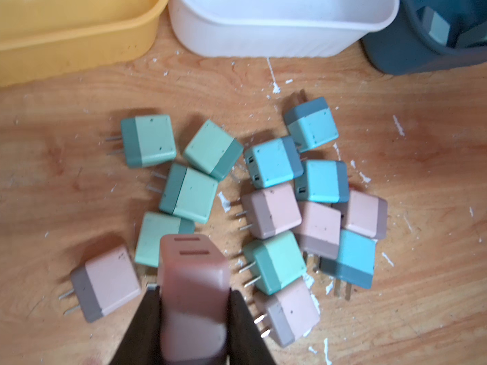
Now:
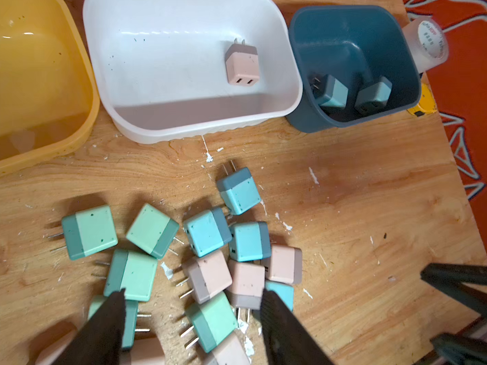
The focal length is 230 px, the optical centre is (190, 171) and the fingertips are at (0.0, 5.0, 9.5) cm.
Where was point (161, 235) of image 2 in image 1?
[223, 154]
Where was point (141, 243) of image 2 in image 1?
[201, 161]
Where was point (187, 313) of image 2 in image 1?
[245, 251]
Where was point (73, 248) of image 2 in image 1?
[131, 151]
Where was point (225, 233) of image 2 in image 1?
[296, 164]
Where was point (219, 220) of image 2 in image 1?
[289, 149]
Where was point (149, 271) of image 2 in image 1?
[208, 190]
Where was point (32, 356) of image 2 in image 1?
[80, 262]
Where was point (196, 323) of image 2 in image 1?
[258, 259]
